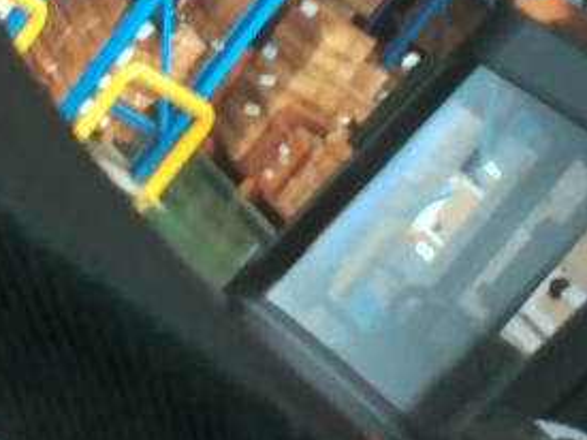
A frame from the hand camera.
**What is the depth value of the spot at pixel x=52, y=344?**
135 mm, roughly.

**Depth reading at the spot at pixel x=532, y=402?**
About 199 mm from the camera.

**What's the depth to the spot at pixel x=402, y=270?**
Somewhere near 208 mm.

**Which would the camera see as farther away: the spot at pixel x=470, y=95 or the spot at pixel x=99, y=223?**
The spot at pixel x=470, y=95, by depth.

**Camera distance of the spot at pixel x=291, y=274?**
Roughly 214 mm from the viewpoint.

